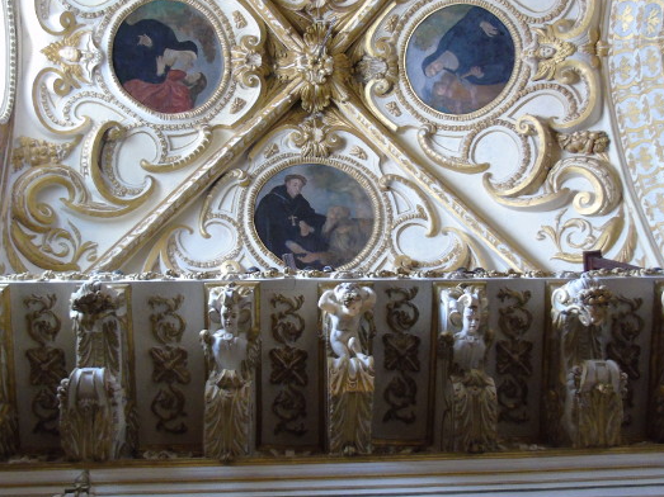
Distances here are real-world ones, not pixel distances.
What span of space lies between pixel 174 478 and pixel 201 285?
1404 millimetres

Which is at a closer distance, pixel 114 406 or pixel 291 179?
pixel 114 406

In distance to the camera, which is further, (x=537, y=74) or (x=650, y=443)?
(x=537, y=74)

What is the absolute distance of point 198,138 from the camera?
10.2m

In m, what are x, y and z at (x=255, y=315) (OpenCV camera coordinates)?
(-0.57, 0.49, 5.76)

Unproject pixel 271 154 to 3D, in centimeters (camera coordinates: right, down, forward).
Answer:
(-82, -127, 1030)

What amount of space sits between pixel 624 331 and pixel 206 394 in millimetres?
3167

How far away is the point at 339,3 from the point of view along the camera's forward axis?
10254mm

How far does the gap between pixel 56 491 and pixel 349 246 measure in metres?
5.78

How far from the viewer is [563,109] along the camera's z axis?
979 centimetres

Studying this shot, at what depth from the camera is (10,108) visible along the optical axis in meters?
9.62

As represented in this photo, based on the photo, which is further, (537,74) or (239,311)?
(537,74)

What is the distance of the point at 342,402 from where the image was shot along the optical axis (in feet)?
17.7

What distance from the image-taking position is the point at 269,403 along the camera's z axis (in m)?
5.90

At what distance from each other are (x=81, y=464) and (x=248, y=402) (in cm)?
117

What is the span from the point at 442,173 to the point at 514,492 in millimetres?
5738

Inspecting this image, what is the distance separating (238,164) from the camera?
10.3 meters

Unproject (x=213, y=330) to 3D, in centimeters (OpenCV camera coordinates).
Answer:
(-86, 59, 566)

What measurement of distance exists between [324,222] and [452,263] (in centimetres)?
174

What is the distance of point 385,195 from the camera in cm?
1016

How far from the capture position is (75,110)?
994 centimetres
